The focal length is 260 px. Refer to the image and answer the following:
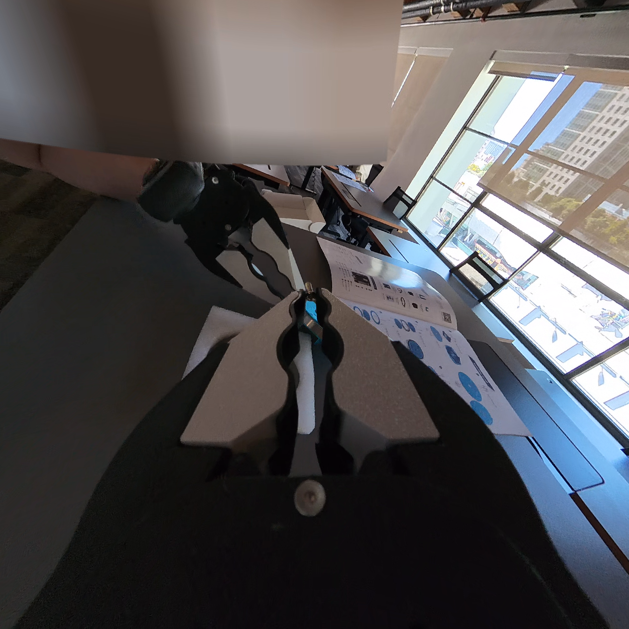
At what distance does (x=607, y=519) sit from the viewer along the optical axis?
0.322 meters

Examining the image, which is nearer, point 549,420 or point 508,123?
point 549,420

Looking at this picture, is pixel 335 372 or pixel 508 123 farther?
pixel 508 123

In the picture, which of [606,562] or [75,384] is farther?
[606,562]

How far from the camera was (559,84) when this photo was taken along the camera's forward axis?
10.124 ft

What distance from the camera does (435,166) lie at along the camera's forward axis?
4.613m

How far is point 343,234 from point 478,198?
1.992m

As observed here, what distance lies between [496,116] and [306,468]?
532.5 centimetres

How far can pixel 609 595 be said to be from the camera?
25.0cm

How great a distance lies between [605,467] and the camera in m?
0.402

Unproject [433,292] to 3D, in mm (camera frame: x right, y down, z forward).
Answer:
(261, -49, 579)

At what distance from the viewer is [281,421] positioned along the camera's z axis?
7.0cm

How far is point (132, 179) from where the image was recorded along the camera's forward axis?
32.4 centimetres

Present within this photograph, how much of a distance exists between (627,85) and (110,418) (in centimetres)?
463.1

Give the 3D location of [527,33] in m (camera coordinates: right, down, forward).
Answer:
(2.625, -3.461, 3.251)

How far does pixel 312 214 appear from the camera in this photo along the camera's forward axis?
152.7 centimetres

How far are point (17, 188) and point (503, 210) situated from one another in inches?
192.61
